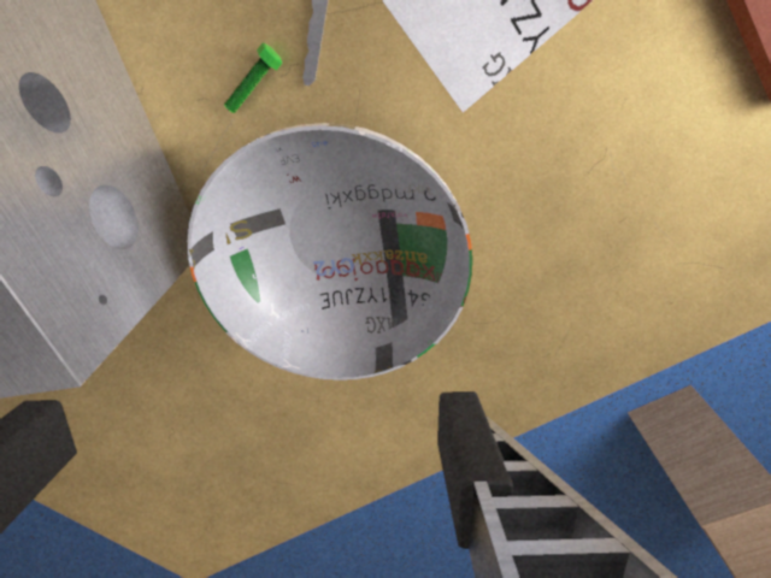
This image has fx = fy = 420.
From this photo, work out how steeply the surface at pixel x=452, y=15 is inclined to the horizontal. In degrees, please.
roughly 0°
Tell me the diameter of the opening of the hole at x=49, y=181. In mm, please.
roughly 10 mm
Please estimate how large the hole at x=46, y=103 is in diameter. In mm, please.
roughly 19 mm
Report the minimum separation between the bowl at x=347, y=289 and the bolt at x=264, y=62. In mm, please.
roughly 25 mm
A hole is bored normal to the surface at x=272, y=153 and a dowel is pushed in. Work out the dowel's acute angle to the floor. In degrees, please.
roughly 40°
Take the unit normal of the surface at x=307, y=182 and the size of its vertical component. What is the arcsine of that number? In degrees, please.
roughly 64°
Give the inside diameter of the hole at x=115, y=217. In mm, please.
roughly 25 mm
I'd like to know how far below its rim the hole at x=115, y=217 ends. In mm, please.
roughly 16 mm
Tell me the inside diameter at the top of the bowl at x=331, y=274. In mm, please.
roughly 122 mm
